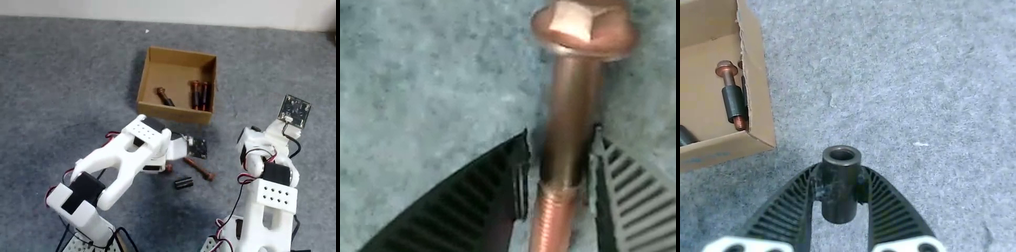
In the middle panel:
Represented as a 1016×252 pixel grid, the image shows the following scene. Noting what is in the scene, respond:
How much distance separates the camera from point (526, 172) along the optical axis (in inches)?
4.76

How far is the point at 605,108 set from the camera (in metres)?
0.118

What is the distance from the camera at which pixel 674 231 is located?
0.093m

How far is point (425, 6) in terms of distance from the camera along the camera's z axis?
0.351ft

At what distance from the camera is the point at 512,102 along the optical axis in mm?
118

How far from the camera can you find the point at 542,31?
3.72 inches

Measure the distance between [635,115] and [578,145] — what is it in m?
0.016

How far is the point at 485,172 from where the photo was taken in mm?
113

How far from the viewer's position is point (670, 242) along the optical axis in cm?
9.1

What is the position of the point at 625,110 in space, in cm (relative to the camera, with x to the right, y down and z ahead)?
(2.6, -0.3, 11.8)

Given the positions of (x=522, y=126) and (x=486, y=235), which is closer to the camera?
(x=486, y=235)

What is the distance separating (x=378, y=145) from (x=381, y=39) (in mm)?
27

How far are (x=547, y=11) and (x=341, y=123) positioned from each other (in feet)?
0.183

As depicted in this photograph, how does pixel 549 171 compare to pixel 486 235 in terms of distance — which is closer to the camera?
pixel 486 235

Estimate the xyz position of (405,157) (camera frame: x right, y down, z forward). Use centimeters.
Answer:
(-2.3, 0.7, 12.7)

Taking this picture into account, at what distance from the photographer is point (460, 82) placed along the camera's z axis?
11.6cm

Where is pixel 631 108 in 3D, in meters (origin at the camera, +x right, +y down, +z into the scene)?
(0.028, -0.004, 0.118)

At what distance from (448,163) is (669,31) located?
0.193ft

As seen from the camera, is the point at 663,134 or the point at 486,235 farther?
the point at 663,134

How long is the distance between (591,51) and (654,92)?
2.8 cm
